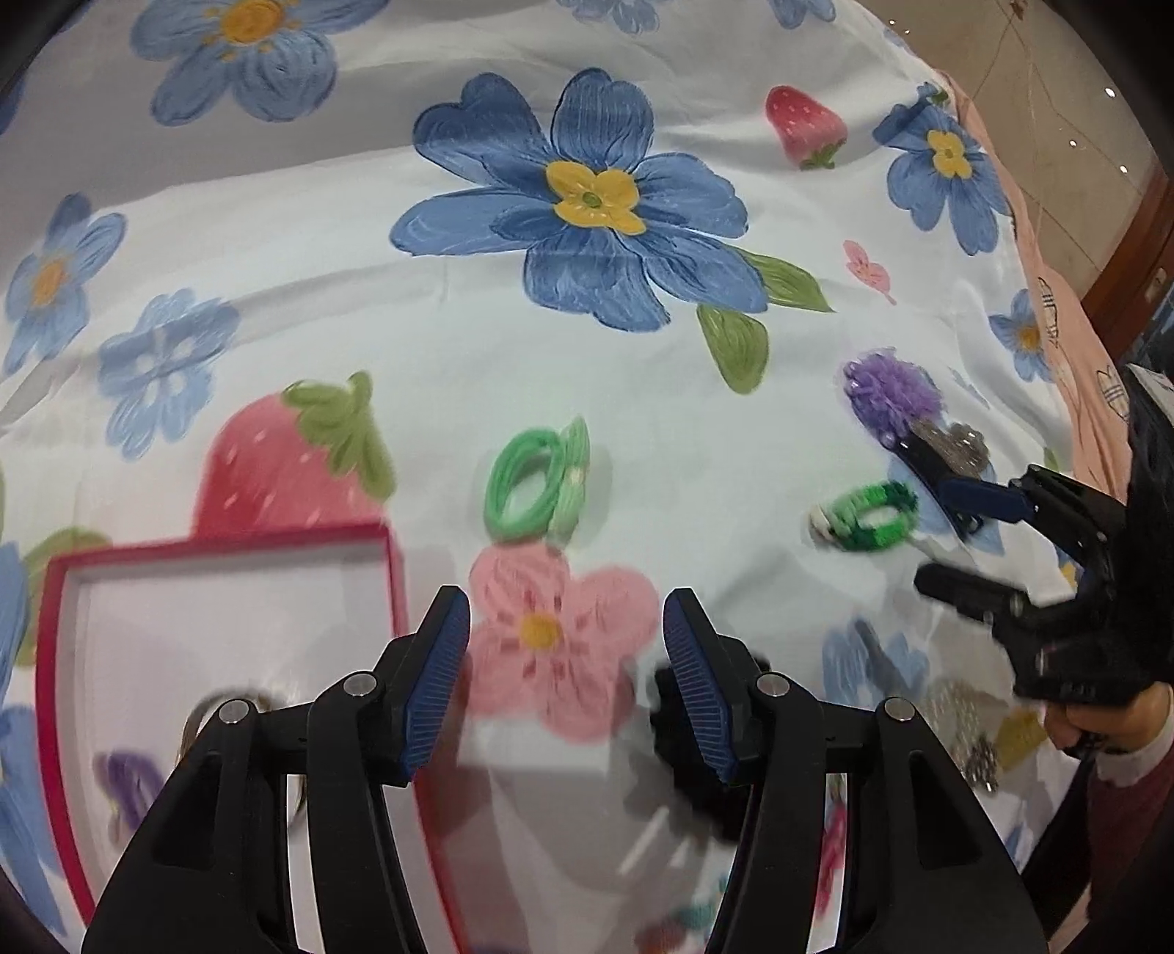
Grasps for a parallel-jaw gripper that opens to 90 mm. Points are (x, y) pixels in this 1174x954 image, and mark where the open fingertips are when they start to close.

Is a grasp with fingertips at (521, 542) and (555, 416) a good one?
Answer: No

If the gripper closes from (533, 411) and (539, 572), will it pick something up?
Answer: No

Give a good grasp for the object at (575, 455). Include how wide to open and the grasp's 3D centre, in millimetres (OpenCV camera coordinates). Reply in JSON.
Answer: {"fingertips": [[470, 454], [608, 495]], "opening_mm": 59, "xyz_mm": [-10, -3, 182]}

